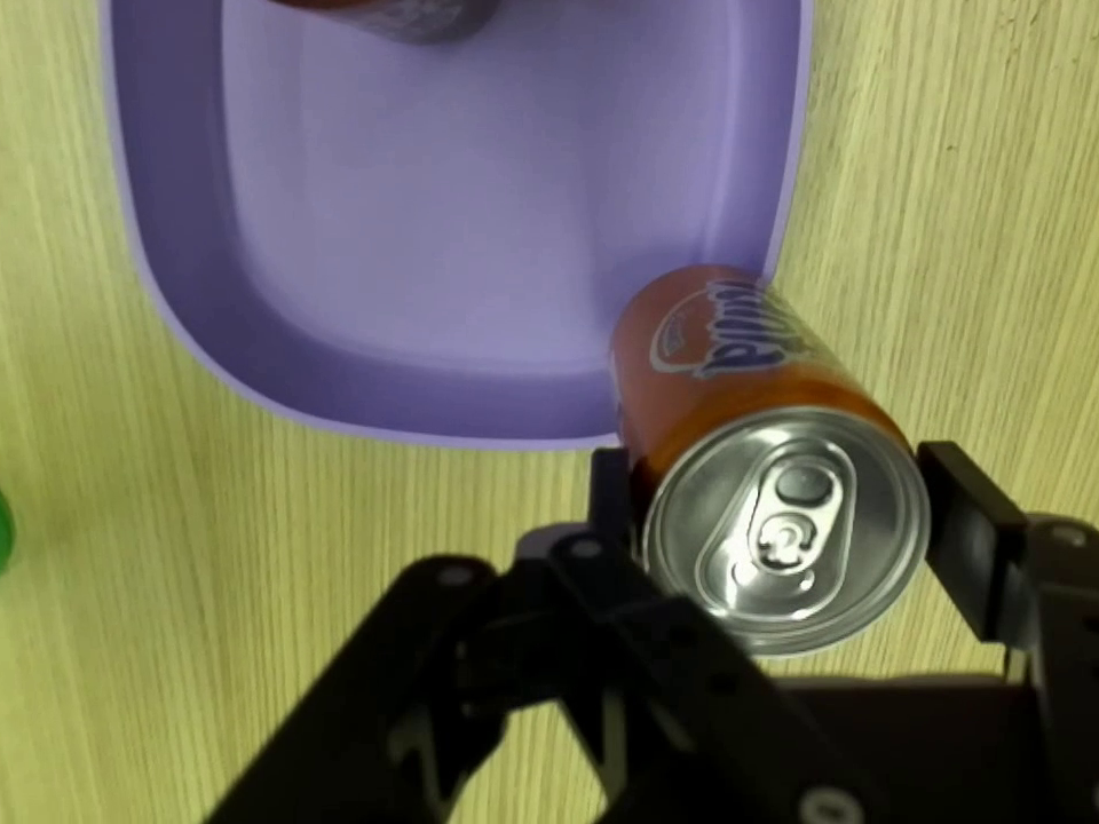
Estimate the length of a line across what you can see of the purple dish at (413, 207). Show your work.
Actual size: about 18.0 cm
Edge pixels: (129, 224), (784, 224)
Apparent size = 784 - 129 = 655 px
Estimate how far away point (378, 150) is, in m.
0.254
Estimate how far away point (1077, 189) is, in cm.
26.6
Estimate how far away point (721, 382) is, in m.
0.161
